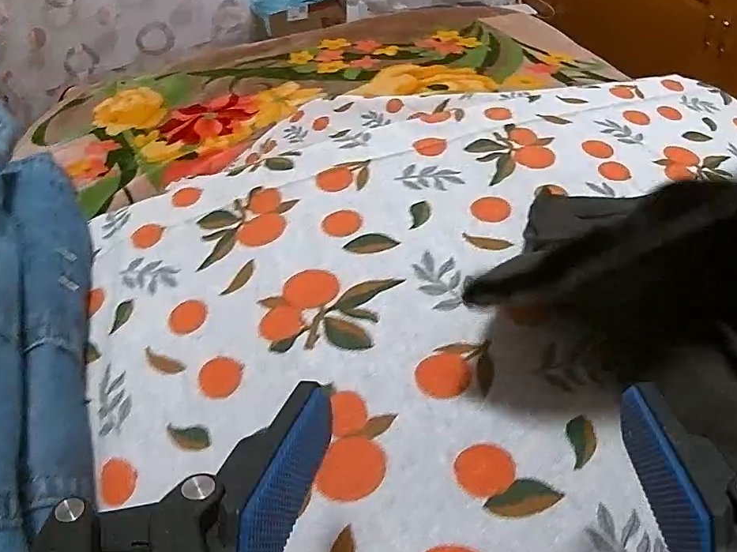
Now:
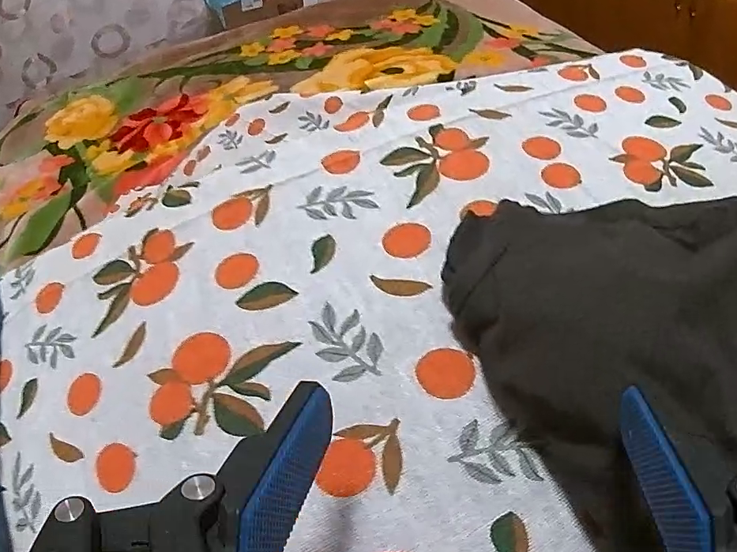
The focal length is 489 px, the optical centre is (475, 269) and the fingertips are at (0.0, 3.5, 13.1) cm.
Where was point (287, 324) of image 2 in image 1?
[391, 266]
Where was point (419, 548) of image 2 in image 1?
[506, 440]
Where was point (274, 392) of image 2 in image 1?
[380, 317]
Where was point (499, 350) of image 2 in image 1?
[571, 295]
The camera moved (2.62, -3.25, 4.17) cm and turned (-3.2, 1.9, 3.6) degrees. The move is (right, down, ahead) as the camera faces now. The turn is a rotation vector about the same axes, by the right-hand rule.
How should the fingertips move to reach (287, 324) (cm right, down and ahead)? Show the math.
In image 1: (391, 266)
Lens distortion: too large to triangulate
Depth ≈ 17.9 cm
Right of the camera ≈ -7.2 cm
Down from the camera ≈ 2.1 cm
Offset = (right, down, depth) − fingertips = (-7.2, 2.1, 17.9) − (0.0, 3.5, 13.1) = (-7.2, -1.4, 4.8) cm
Between the fingers? no
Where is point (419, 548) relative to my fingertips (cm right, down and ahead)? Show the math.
In image 1: (506, 440)
Lens distortion: too large to triangulate
Depth ≈ 12.8 cm
Right of the camera ≈ -1.7 cm
Down from the camera ≈ 8.3 cm
Offset = (right, down, depth) − fingertips = (-1.7, 8.3, 12.8) − (0.0, 3.5, 13.1) = (-1.7, 4.8, -0.3) cm
Between the fingers? no
